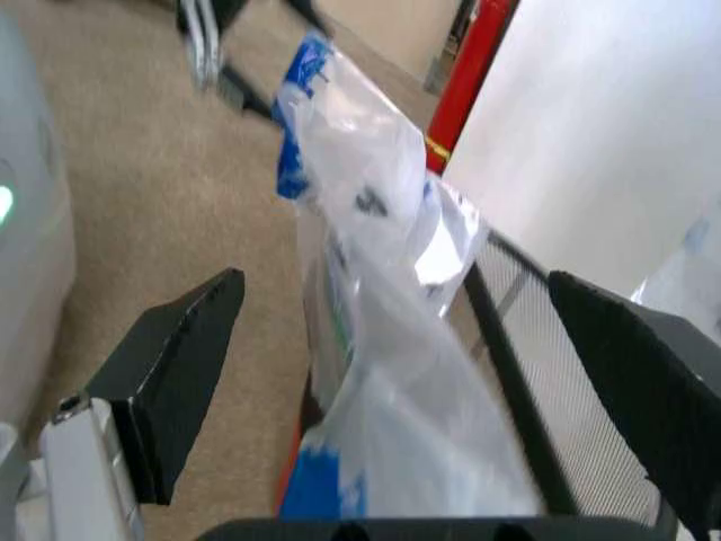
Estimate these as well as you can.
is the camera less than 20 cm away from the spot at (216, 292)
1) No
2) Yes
2
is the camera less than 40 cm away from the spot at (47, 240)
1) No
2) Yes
2
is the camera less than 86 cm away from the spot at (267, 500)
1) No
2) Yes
2
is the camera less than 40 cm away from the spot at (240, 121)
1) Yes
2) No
2
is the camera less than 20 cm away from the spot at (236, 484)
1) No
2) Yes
1
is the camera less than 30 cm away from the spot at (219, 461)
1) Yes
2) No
2
